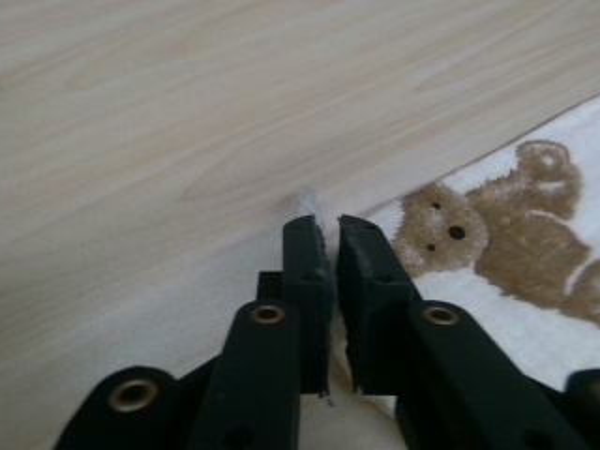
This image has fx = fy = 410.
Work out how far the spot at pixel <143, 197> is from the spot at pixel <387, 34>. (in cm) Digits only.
12.3
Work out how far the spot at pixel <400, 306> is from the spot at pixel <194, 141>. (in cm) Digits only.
10.2
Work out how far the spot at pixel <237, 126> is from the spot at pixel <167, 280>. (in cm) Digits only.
6.3
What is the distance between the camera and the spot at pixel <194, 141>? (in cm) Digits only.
14.8
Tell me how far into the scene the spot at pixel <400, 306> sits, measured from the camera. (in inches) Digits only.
3.1
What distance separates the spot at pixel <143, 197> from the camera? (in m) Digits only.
0.137
